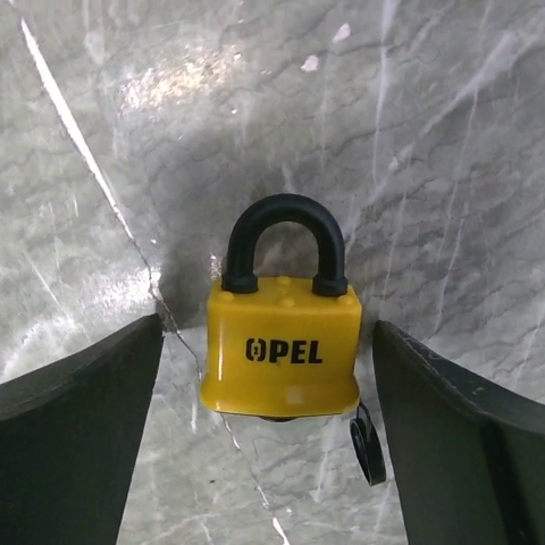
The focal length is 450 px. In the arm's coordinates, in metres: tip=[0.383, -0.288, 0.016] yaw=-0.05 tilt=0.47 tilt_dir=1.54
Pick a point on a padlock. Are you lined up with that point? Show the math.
Padlock: at (282, 332)
Going straight down, the gripper lands at: (267, 328)
Gap right in the image: about 0.005 m
Gap up in the image: about 0.011 m
Image right, in the arm's axes = (cos(yaw), sin(yaw)) = (cos(-0.05), sin(-0.05)) = (0.999, -0.050)
Image up, in the arm's axes = (-sin(yaw), cos(yaw)) = (0.050, 0.999)
Move = gap right * image right + gap up * image up = 0.005 * (0.999, -0.050) + 0.011 * (0.050, 0.999) = (0.006, 0.011) m
Target = tip + move = (0.383, -0.288) + (0.006, 0.011) = (0.389, -0.277) m
Distance to move = sqrt(0.006^2 + 0.011^2) = 0.013 m
Lined up (within 0.02 m)? 0.013 < 0.02, so yes
